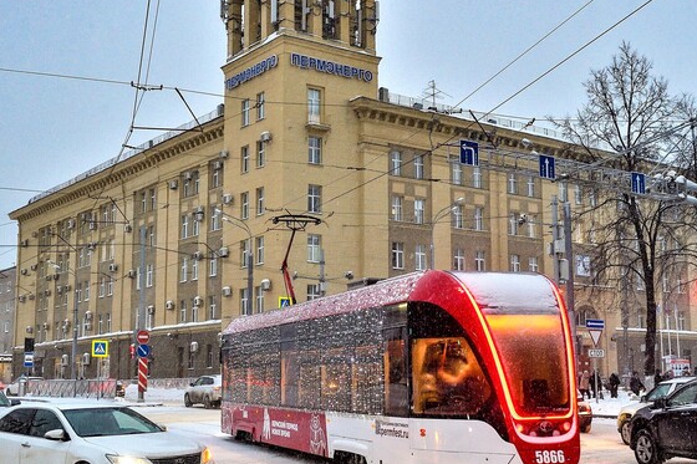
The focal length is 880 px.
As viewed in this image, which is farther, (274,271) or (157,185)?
(157,185)

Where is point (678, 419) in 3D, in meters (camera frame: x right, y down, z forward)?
(5.56, 3.16, 14.60)

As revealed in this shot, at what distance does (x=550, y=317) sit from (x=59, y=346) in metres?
70.3

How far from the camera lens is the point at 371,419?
45.0 ft

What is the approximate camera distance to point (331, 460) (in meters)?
16.6

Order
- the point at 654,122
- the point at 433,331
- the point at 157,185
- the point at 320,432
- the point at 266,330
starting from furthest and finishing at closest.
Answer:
the point at 157,185 → the point at 654,122 → the point at 266,330 → the point at 320,432 → the point at 433,331

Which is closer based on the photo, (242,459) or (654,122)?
(242,459)

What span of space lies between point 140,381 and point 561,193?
108ft

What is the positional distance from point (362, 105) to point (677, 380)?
3804cm

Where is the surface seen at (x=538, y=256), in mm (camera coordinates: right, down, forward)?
(12864, 1687, 59317)

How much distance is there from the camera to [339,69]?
171 ft

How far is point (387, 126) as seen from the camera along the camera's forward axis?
2099 inches

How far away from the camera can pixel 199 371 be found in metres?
54.8

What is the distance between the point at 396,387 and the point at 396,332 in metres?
0.82

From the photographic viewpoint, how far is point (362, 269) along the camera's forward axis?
5133cm

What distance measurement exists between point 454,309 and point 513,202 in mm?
47055

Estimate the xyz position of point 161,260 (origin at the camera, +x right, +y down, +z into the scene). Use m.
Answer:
(-13.04, 2.00, 61.99)

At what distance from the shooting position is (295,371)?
16.8 meters

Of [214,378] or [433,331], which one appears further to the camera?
[214,378]

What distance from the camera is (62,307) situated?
77.2 meters

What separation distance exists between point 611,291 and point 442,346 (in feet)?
155

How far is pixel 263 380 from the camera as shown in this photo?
60.8 ft

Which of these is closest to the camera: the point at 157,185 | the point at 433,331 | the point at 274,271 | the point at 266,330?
the point at 433,331
